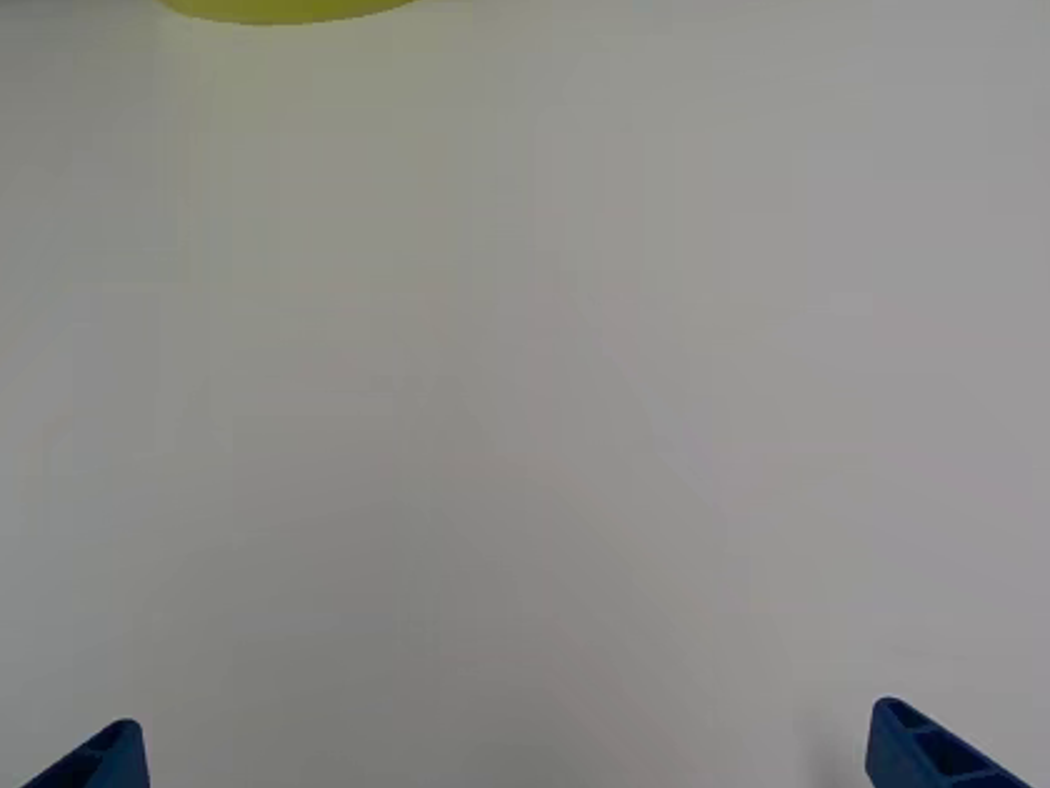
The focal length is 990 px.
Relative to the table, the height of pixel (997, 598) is 0.0 centimetres.
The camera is 16.9 centimetres above the table.
